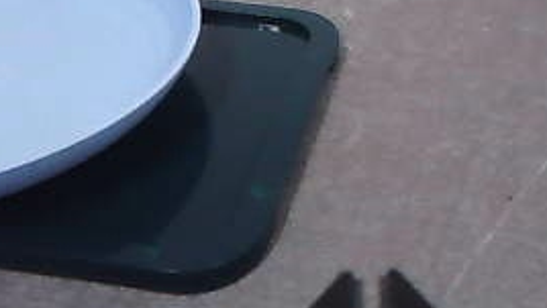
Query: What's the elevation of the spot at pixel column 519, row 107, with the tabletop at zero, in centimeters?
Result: 0.0 cm.
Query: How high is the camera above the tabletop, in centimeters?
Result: 20.8 cm.
